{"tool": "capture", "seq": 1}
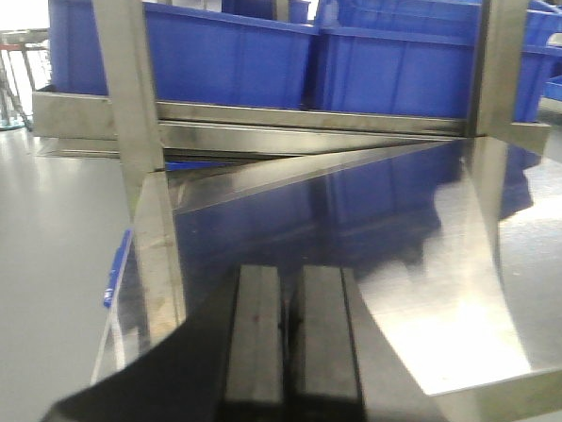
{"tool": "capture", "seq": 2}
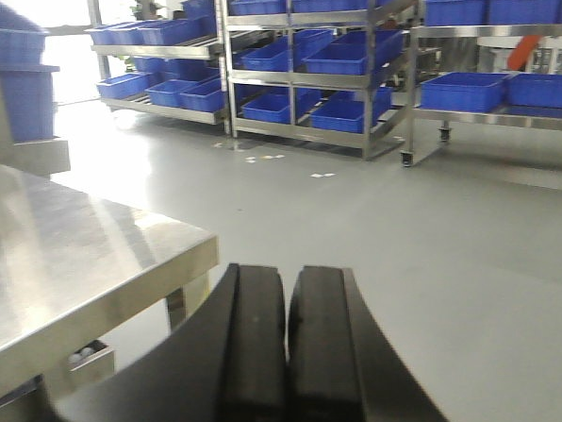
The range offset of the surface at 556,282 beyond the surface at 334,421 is one hundred sixty-six centimetres.
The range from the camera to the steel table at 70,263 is forty-seven centimetres.
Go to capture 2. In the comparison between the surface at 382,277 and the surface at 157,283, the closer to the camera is the surface at 157,283.
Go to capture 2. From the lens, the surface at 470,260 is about one hundred ninety centimetres away.
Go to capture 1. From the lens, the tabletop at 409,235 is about forty-nine centimetres away.
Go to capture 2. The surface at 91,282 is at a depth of forty-three centimetres.
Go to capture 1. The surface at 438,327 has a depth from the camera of thirty-five centimetres.
